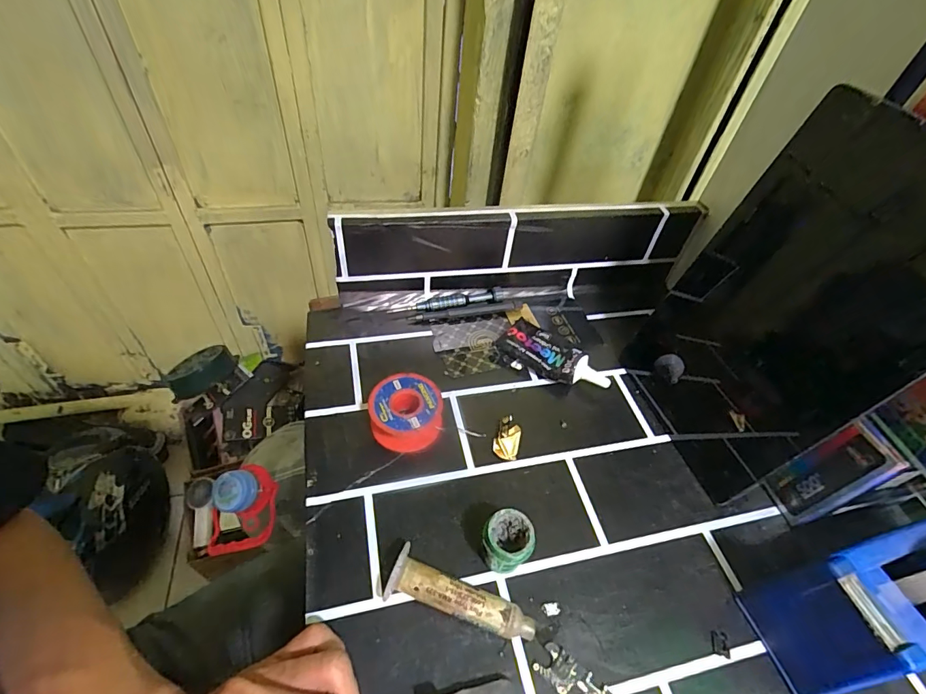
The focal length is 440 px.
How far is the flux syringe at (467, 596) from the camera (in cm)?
25.8
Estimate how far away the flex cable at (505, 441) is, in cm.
34.1
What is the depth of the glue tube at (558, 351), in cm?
38.8
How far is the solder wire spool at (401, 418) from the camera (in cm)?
33.5
